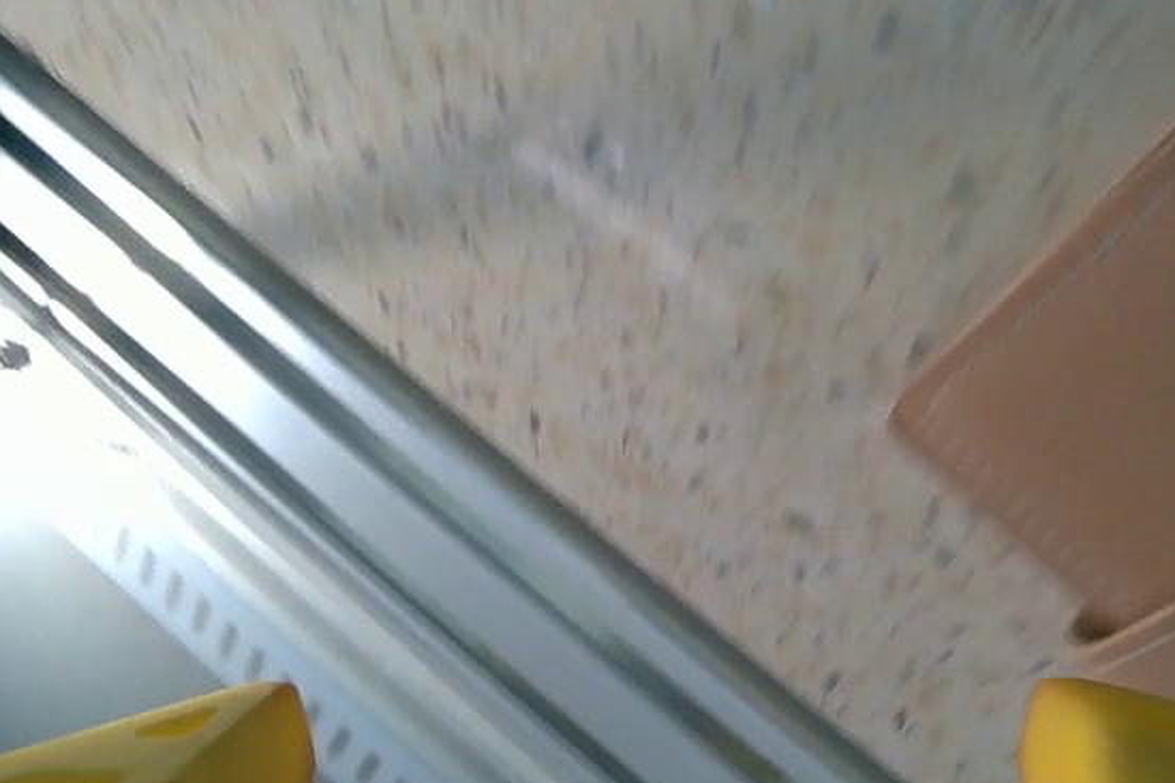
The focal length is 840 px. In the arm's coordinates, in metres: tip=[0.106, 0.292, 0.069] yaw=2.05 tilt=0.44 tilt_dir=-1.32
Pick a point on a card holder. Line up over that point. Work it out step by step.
Card holder: at (1161, 426)
Where the gripper would land: (807, 500)
Gap right in the image ≈ 0.050 m
Gap up in the image ≈ 0.021 m
Image right, in the arm's axes = (cos(yaw), sin(yaw)) = (cos(2.05), sin(2.05)) = (-0.461, 0.887)
Image up, in the arm's axes = (-sin(yaw), cos(yaw)) = (-0.887, -0.461)
Move = gap right · image right + gap up · image up = 0.050 · (-0.461, 0.887) + 0.021 · (-0.887, -0.461) = (-0.042, 0.035) m
New position = tip + move = (0.106, 0.292) + (-0.042, 0.035) = (0.064, 0.327) m
Distance to move = √((-0.042)² + 0.035²) = 0.055 m
Lined up to begin with (within 0.02 m)? 0.055 ≥ 0.02, so no
